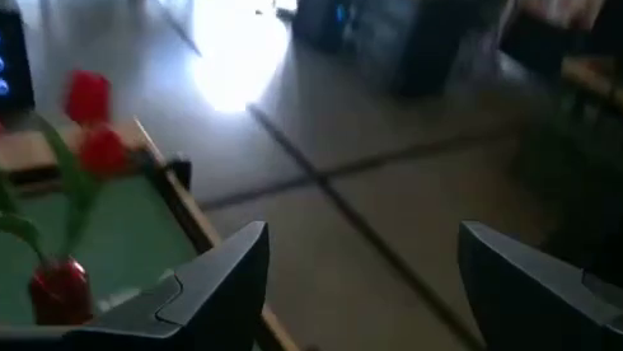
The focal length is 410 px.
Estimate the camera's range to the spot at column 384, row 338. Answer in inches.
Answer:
Maybe 62.1 inches.
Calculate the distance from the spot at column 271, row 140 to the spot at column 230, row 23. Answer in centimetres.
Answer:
160.6 centimetres
